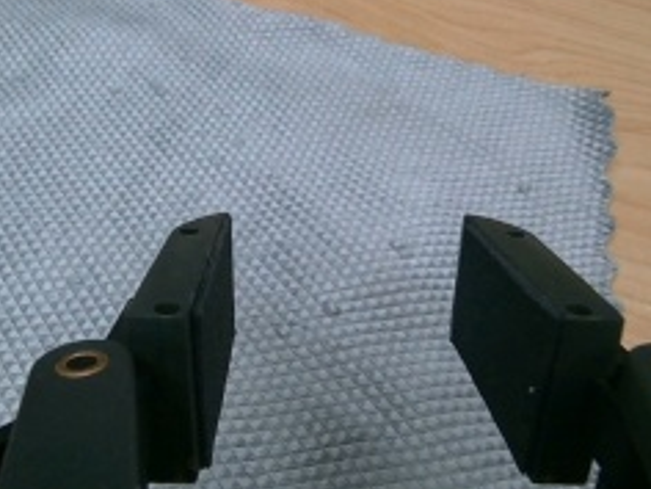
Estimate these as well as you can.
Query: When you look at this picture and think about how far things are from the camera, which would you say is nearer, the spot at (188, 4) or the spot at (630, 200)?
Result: the spot at (630, 200)
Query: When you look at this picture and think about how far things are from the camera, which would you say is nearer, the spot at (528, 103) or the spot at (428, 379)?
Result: the spot at (428, 379)
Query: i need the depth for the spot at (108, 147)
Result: around 173 mm
